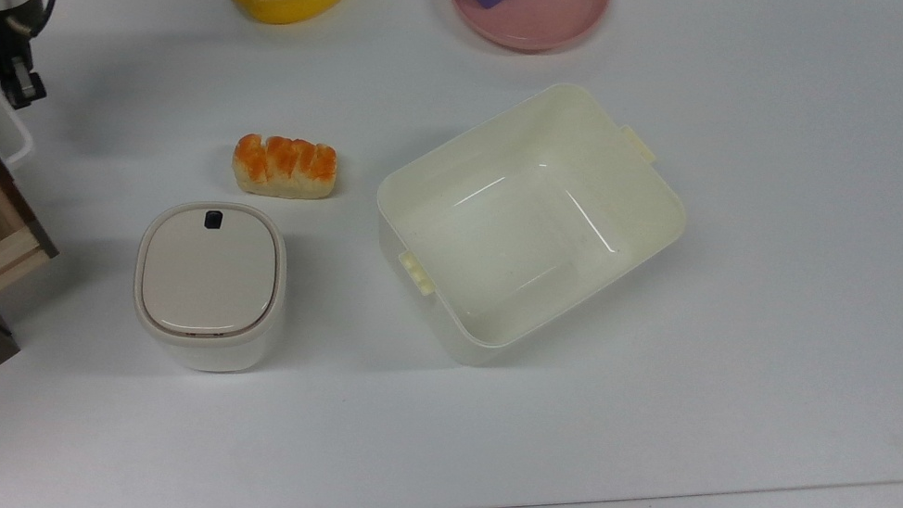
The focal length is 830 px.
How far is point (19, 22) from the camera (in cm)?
68.6
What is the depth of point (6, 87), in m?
0.777
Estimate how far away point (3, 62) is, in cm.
72.1
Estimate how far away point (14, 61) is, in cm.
72.0
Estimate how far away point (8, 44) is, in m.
0.698
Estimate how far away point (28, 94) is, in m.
0.729
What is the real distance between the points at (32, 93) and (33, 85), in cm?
0.7
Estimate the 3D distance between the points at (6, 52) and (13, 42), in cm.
1.3
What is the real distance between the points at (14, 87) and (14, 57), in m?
0.034
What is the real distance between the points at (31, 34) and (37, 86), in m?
0.049
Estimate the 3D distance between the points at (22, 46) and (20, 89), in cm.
4.0
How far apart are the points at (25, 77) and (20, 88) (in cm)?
1.2
